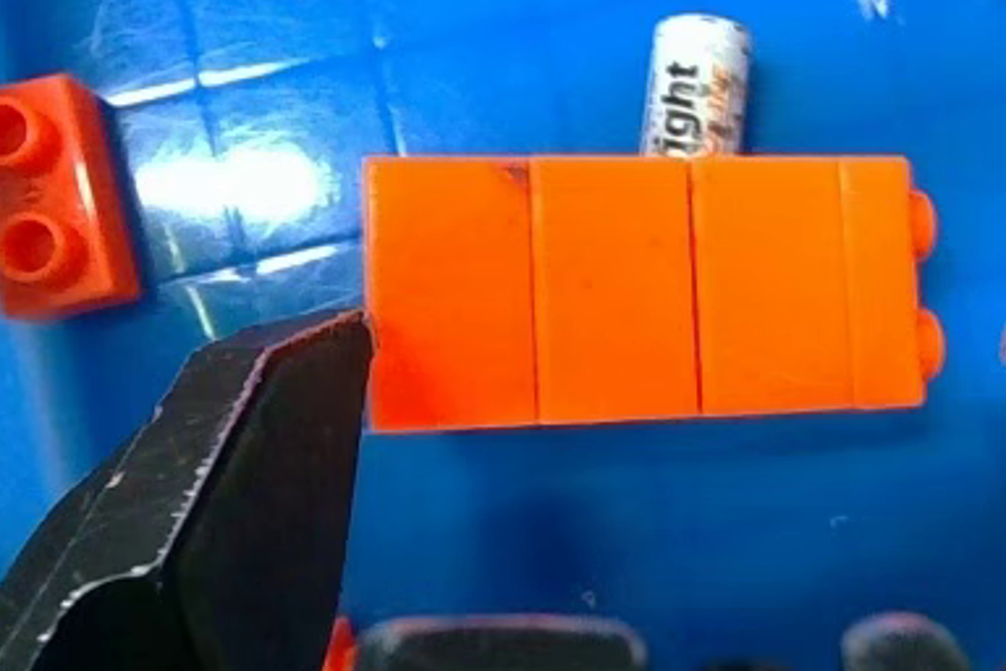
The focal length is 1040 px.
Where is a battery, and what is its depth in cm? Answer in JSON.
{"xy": [695, 85], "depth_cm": 13.1}
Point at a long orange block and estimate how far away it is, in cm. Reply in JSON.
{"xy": [643, 287], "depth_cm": 11.5}
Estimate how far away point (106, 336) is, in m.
0.132
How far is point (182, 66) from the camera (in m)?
0.139
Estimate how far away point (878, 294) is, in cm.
12.0
